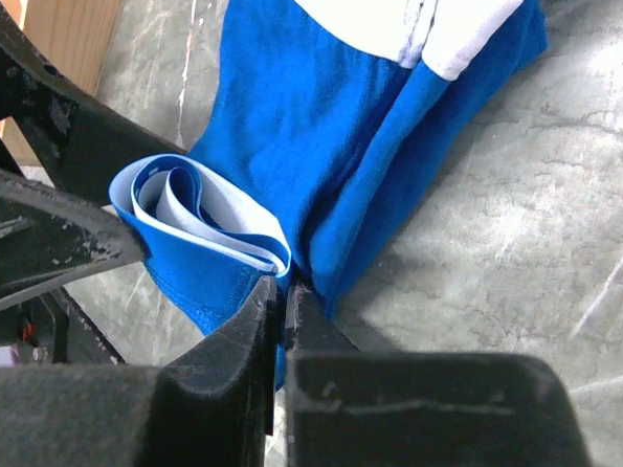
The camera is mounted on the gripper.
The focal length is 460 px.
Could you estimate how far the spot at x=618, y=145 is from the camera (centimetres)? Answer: 9.3 centimetres
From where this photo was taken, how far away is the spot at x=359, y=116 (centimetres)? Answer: 11.3 centimetres
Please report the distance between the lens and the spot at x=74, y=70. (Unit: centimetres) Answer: 28.9 centimetres
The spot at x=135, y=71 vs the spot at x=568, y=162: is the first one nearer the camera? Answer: nope
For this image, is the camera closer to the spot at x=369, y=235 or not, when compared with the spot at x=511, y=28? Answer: nope
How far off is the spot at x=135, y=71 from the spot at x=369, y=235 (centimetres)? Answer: 20.2 centimetres
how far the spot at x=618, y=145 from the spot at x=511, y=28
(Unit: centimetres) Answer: 3.2 centimetres
